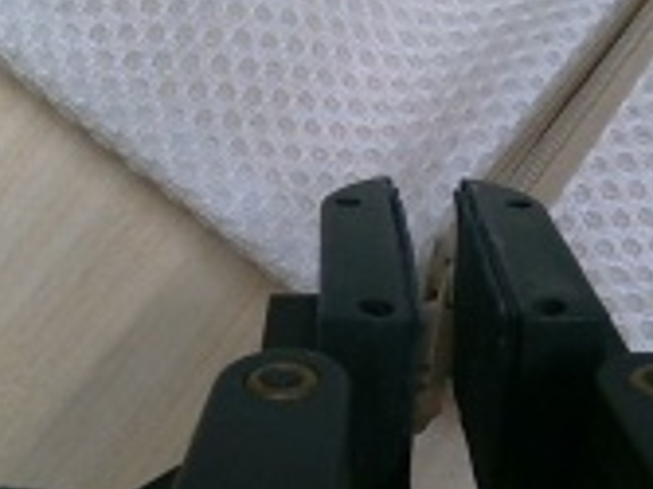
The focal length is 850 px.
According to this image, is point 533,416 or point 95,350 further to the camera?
point 95,350

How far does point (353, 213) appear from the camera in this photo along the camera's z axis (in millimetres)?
99

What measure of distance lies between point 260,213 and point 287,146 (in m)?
0.011

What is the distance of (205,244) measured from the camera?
131 mm

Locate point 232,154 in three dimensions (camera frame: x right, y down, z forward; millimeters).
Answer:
(-14, -14, 132)

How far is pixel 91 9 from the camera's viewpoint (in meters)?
0.137

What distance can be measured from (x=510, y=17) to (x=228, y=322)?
6.9cm

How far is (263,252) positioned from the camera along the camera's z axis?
13.0 centimetres

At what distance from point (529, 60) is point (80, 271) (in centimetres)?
7.8

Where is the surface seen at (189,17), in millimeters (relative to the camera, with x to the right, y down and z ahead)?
(-22, -37, 138)

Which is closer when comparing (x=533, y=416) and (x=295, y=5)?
(x=533, y=416)

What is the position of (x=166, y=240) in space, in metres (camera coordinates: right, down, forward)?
(-0.024, -0.001, 0.131)

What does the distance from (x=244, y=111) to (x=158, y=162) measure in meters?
0.015

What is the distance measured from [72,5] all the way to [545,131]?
0.078m

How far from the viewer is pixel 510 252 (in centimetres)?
8.7

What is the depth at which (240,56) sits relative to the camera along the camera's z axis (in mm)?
137

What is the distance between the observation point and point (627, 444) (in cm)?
6.5

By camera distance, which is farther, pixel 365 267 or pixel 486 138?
pixel 486 138

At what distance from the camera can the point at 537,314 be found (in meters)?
0.076

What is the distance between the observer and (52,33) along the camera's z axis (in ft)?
0.443

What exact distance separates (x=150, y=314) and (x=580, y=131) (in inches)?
2.93
